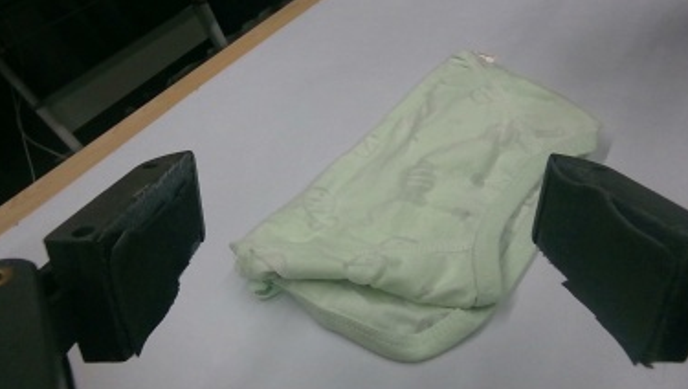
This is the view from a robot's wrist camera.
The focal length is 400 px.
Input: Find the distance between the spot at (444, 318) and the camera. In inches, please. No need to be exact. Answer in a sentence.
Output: From where the picture was taken, the spot at (444, 318) is about 7 in away.
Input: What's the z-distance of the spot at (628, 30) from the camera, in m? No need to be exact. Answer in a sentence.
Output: Measured from the camera, the spot at (628, 30) is 0.29 m away.
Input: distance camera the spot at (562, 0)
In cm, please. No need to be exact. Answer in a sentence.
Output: The estimated depth of the spot at (562, 0) from the camera is 34 cm.
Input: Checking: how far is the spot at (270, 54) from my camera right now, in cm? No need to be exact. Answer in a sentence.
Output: From where the picture was taken, the spot at (270, 54) is about 43 cm away.
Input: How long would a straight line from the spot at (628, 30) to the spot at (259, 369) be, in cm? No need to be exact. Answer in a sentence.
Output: The straight-line distance between the spot at (628, 30) and the spot at (259, 369) is 33 cm.
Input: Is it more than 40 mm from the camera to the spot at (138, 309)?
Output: Yep.
